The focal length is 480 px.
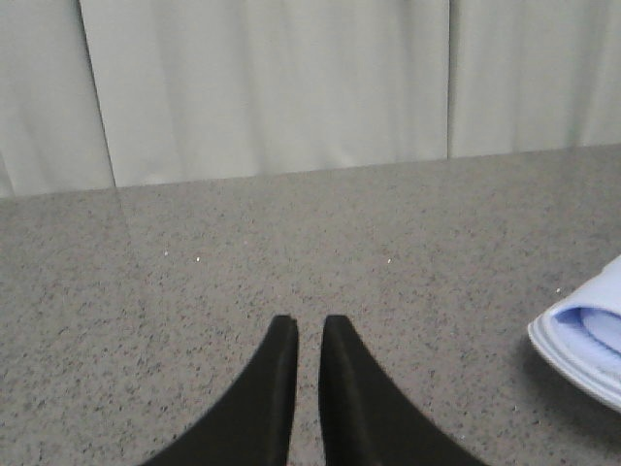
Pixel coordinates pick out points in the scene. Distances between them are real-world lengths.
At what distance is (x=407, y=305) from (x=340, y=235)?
0.406 feet

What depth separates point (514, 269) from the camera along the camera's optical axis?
0.39m

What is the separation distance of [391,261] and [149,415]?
22.3cm

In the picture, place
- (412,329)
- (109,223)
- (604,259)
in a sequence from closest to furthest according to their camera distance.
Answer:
(412,329) < (604,259) < (109,223)

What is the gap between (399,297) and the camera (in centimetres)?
36.2

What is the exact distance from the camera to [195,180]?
0.61 metres

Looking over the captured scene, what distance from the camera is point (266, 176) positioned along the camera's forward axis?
2.023 feet

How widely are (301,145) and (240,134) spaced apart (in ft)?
0.27

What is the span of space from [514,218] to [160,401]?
1.183 ft

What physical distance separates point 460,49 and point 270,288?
396 mm

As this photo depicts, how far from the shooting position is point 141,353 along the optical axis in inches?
12.61

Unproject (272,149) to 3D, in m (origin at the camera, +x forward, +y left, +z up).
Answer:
(0.624, 0.051, 0.084)

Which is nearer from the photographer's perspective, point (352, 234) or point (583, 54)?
point (352, 234)

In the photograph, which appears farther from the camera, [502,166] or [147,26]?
[502,166]

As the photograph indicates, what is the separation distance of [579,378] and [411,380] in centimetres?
8.9

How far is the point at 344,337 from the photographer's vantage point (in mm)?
99

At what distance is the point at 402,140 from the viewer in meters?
0.64

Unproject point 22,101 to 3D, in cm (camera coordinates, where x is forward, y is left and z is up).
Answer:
(53.7, 32.1, 12.5)

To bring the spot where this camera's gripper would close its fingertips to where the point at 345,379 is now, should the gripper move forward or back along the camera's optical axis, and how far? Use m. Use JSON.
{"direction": "back", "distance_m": 0.033}

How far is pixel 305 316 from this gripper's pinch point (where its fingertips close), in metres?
0.23

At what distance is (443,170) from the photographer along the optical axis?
0.60 meters

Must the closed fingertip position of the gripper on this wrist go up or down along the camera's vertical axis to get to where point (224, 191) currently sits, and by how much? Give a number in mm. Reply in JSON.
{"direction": "up", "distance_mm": 59}

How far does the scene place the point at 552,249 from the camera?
417 millimetres

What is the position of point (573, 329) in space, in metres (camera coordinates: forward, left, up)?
(0.291, -0.158, -0.070)

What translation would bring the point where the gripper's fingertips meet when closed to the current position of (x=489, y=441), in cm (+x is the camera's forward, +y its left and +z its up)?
(12.9, -9.1, -8.3)

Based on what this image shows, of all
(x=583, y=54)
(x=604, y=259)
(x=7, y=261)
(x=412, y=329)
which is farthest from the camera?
(x=583, y=54)

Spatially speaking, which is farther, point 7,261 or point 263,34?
point 263,34
